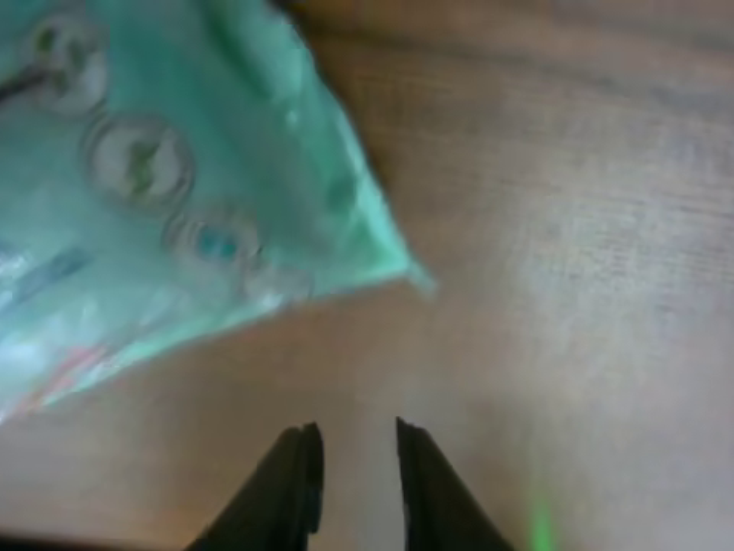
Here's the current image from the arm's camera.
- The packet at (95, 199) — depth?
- 2.9 inches
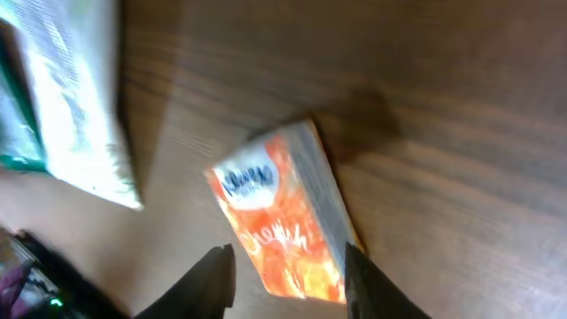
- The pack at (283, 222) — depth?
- 4.9 inches
